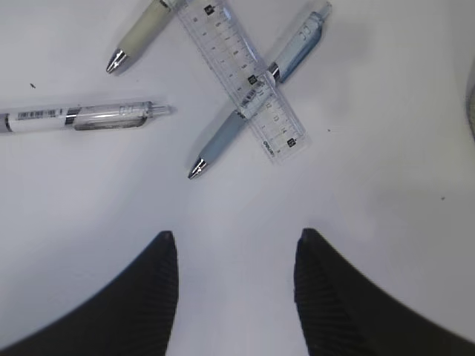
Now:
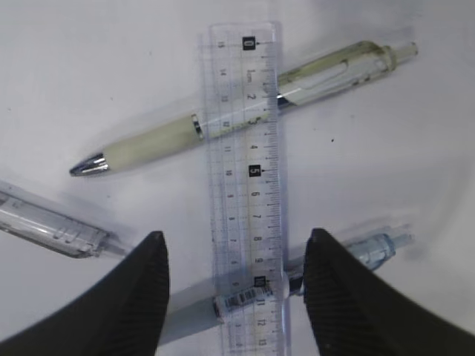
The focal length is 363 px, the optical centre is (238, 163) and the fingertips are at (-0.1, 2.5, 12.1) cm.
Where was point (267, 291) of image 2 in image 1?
[261, 84]
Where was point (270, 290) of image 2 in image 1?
[262, 82]
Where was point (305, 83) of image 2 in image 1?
out of view
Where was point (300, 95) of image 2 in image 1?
out of view
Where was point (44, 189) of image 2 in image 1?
[98, 94]
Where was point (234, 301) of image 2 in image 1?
[245, 101]
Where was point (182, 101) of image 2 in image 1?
out of view
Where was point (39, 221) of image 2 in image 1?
[106, 111]
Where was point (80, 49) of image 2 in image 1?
out of view
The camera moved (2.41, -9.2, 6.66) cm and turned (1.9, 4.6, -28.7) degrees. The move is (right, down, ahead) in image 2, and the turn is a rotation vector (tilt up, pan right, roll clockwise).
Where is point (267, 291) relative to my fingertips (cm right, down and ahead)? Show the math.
Match in image 1: (261, 84)
Lens distortion: small
Without the rotation = (261, 84) rotated by (-1.9, -4.6, 28.7) degrees = (265, 110)
Parallax in y = 110 - 291 = -181 px
Pixels from centre = 110 - 163 = -53 px
Depth = (focal length * move down - pixels from centre * move ahead) / parallax = (363 * (-9.2) - (-53) * 6.66) / (-181) = (-3339.6 - (-352.98)) / (-181) = -2986.62 / (-181) = 16.5 cm
Right of the camera = (x - centre x) * depth / focal length = (267 - 238) * 16.5 / 363 = 1.3 cm
Down from the camera = (y - centre y) * depth / focal length = (291 - 163) * 16.5 / 363 = 5.8 cm
From the fingertips = (right, down, depth) - fingertips = (1.3, 5.8, 16.5) - (-0.1, 2.5, 12.1) = (1.4, 3.3, 4.4) cm
Between the fingers? no
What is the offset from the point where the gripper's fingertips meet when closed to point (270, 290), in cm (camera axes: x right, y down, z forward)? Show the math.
Match in image 1: (262, 82)
Lens distortion: small
Without the rotation = (262, 82) rotated by (-1.9, -4.6, 28.7) degrees = (267, 109)
Parallax in y = 109 - 290 = -181 px
Pixels from centre = 109 - 163 = -54 px
Depth = (focal length * move down - pixels from centre * move ahead) / parallax = (363 * (-9.2) - (-54) * 6.66) / (-181) = (-3339.6 - (-359.64)) / (-181) = -2979.96 / (-181) = 16.5 cm
Right of the camera = (x - centre x) * depth / focal length = (270 - 238) * 16.5 / 363 = 1.5 cm
Down from the camera = (y - centre y) * depth / focal length = (290 - 163) * 16.5 / 363 = 5.8 cm
From the fingertips = (right, down, depth) - fingertips = (1.5, 5.8, 16.5) - (-0.1, 2.5, 12.1) = (1.6, 3.3, 4.4) cm
Between the fingers? no
